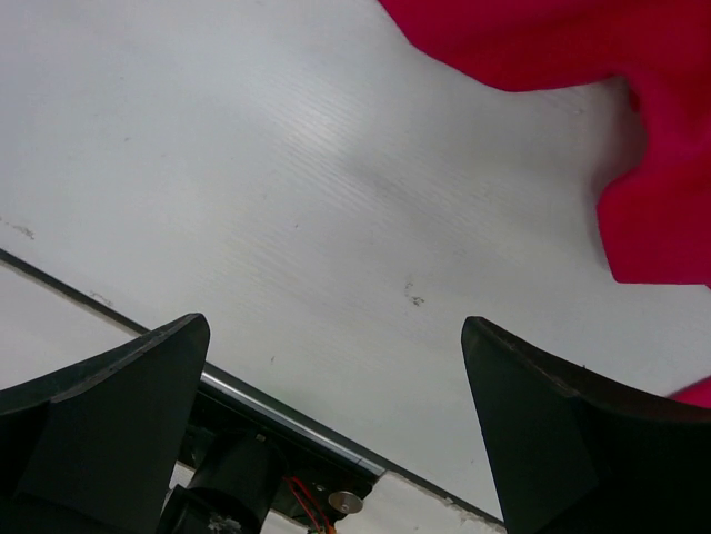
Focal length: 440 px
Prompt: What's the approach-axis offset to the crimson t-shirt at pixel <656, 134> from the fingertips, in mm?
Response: 74

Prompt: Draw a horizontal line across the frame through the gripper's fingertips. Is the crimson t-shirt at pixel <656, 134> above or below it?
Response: above

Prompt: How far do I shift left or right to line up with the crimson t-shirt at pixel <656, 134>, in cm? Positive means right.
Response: +13.0

